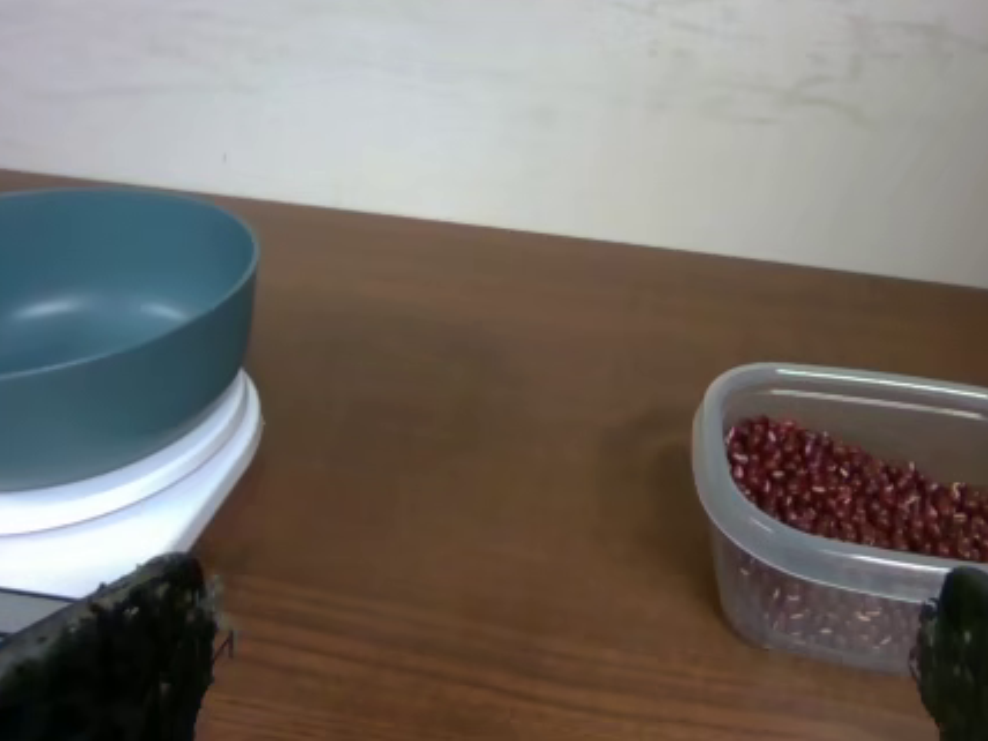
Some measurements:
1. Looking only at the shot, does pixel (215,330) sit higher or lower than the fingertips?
higher
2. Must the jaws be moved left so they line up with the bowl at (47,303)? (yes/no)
yes
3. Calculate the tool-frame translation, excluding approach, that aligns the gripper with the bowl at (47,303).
left 261 mm, down 70 mm
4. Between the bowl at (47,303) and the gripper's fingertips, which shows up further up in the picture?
the bowl at (47,303)
